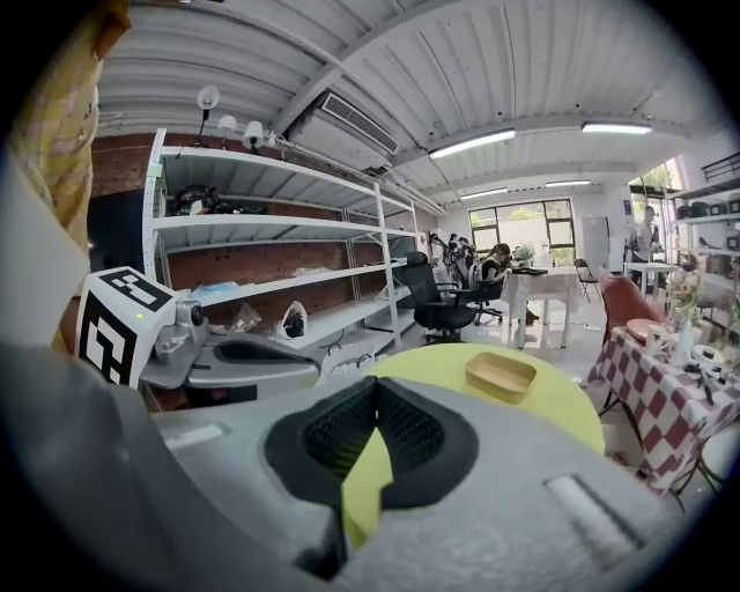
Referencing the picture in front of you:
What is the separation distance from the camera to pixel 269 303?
5.207 feet

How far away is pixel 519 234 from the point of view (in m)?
4.292

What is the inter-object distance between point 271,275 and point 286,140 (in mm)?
1610

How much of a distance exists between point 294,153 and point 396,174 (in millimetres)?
1803

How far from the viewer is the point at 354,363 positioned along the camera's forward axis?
1316 mm

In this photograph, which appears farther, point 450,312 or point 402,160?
point 402,160

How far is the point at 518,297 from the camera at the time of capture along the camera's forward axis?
4.671ft

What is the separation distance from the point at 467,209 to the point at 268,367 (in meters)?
6.487

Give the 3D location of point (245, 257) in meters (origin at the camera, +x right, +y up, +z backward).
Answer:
(-1.180, 0.311, -1.391)

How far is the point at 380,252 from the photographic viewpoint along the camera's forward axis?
117.51 inches

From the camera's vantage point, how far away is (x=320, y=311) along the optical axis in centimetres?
201.5

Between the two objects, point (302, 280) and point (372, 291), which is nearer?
point (302, 280)

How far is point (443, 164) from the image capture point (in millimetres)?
3048

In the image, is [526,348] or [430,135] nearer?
[526,348]

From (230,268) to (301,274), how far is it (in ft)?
2.225

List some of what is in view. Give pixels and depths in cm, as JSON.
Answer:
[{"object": "tray", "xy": [502, 376], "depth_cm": 37.2}]

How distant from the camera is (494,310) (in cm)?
261.5

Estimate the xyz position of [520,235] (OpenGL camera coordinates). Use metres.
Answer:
(4.499, 1.700, -4.277)
